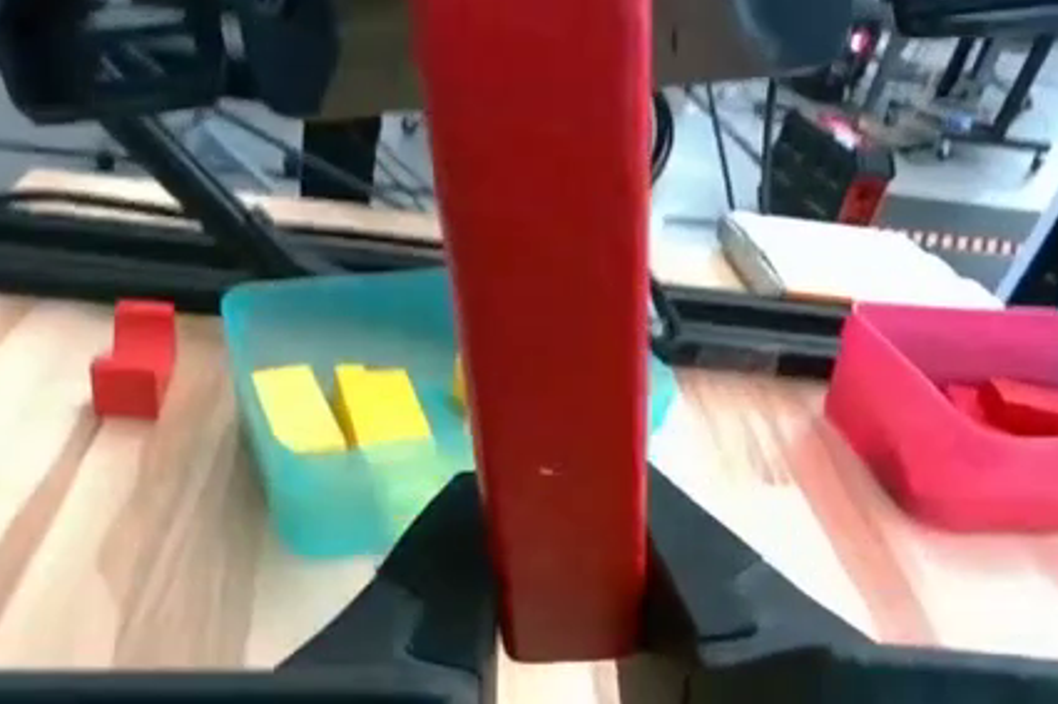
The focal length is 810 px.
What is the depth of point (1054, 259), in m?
2.201
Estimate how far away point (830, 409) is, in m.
0.481
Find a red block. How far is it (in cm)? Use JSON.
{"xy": [130, 374], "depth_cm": 38.7}
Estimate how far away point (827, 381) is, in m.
0.519
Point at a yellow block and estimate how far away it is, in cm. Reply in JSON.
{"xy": [374, 404], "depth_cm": 39.1}
